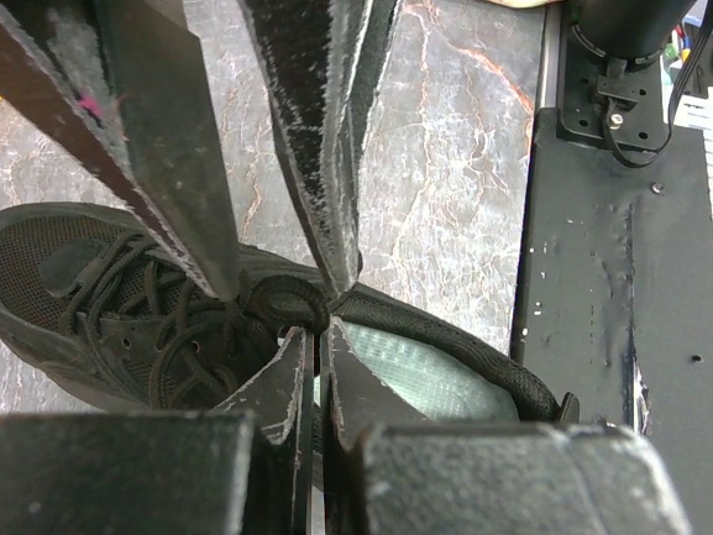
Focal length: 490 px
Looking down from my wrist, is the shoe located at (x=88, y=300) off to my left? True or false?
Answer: true
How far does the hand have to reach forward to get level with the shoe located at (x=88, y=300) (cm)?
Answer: 3.1 centimetres
